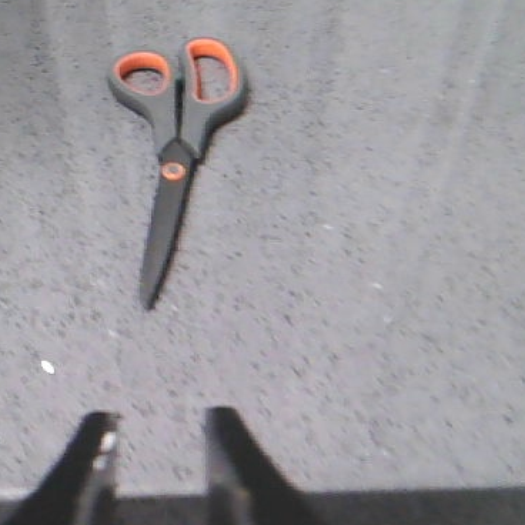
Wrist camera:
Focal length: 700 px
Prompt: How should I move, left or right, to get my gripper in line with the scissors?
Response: Right, no doubt.

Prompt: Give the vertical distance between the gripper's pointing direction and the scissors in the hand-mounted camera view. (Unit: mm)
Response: I'd say 17 millimetres up.

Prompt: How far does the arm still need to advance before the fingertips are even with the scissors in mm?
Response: Still 276 millimetres.

